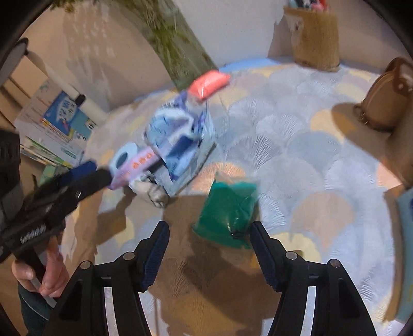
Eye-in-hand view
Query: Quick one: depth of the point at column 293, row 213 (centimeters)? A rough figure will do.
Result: 11
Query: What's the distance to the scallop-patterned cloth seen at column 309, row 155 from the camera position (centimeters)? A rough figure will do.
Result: 13
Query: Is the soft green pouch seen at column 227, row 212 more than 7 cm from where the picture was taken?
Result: Yes
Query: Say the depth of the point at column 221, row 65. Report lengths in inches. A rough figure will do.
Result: 11
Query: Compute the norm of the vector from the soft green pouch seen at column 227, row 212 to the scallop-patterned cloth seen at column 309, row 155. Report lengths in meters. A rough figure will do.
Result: 0.09
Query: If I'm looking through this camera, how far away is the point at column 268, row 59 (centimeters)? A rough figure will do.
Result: 23
